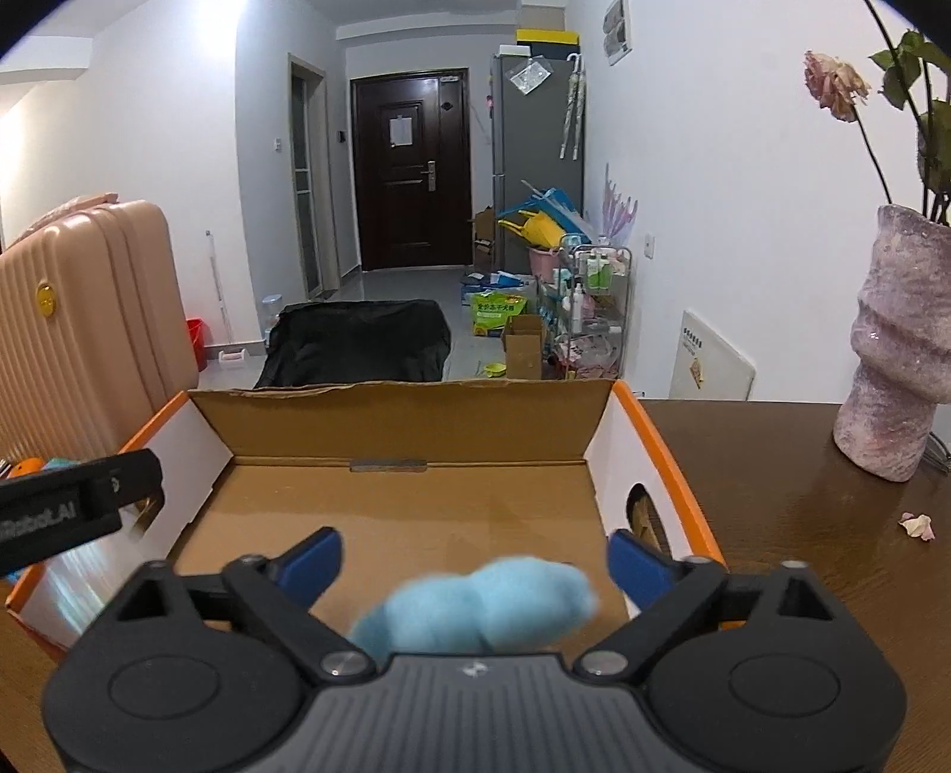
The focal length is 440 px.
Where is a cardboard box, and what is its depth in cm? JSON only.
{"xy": [523, 336], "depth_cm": 196.5}
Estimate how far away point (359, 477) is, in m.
0.31
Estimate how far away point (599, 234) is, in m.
2.09
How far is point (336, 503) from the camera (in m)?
0.29
